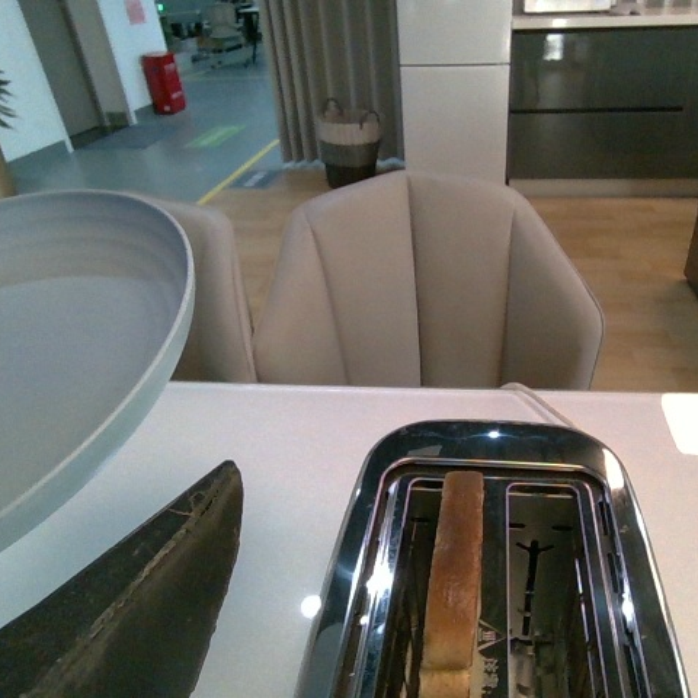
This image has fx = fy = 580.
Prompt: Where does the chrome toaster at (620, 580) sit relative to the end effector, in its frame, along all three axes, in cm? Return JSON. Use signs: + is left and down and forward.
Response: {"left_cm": -7.6, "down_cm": 14.5, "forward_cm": 9.6}

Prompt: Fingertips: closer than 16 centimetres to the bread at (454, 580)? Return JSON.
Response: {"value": true}

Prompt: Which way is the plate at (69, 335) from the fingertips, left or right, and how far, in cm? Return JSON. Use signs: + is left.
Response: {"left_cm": 16.5}

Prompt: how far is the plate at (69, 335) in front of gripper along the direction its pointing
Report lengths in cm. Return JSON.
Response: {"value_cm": 14.3}

